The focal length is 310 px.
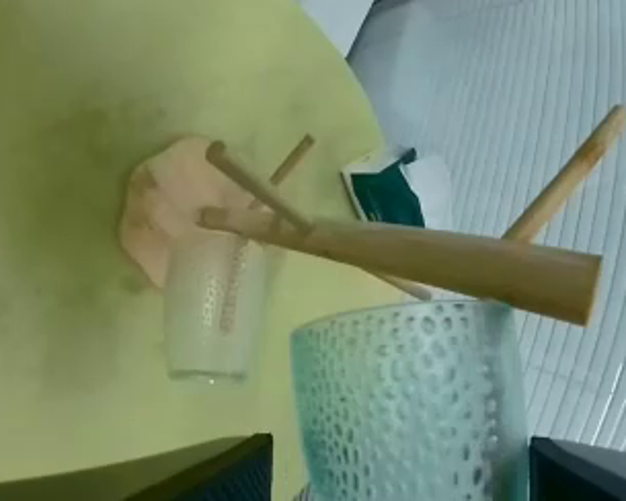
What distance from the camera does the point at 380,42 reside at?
0.810 metres

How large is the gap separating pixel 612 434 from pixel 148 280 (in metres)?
0.592

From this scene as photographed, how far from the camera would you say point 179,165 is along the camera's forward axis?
0.914ft

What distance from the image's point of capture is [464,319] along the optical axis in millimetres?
65

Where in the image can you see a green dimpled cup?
[409, 469]

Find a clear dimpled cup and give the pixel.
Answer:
(214,309)

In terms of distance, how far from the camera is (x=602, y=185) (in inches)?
12.86

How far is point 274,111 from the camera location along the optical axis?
34.2cm

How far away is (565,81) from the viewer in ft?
1.290

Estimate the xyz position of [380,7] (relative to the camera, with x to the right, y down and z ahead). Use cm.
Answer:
(16.5, -77.2, 85.2)

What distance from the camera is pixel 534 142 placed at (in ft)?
1.401

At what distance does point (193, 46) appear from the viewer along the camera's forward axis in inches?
11.05

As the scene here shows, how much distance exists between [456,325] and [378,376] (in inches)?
0.88

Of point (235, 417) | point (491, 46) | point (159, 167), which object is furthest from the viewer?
point (491, 46)

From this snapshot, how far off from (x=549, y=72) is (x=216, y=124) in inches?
21.67

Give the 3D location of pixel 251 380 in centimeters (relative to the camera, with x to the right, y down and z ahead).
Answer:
(-8.4, 16.2, 38.3)

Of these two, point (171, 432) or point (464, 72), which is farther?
point (464, 72)

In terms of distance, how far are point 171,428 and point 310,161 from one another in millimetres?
355

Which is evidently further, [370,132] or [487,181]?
[487,181]
